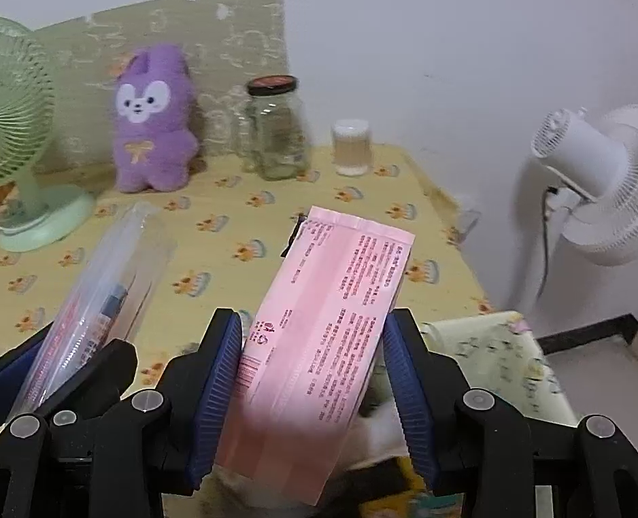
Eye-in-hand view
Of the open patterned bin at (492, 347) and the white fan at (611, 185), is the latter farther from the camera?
Yes

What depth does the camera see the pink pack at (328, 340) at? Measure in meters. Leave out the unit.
0.120

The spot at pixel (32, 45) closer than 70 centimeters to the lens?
Yes

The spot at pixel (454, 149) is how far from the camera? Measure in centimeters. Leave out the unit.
70.6

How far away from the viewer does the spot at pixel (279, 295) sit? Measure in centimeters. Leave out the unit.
12.7

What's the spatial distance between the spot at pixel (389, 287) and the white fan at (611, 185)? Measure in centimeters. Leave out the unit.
61.8

